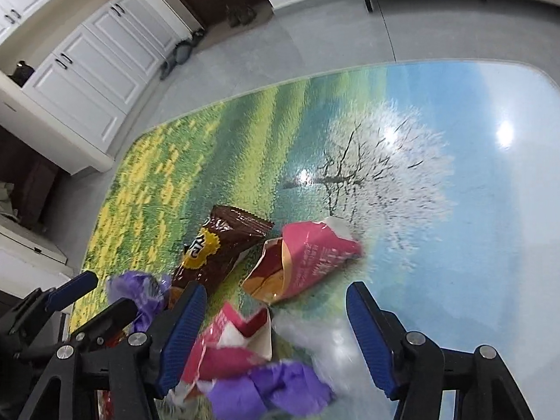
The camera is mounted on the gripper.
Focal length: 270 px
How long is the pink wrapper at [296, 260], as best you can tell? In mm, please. It's about 75 mm long.
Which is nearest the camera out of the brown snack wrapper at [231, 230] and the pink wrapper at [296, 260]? The pink wrapper is closest.
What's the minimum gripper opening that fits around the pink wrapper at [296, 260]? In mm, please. I'd say 35 mm.
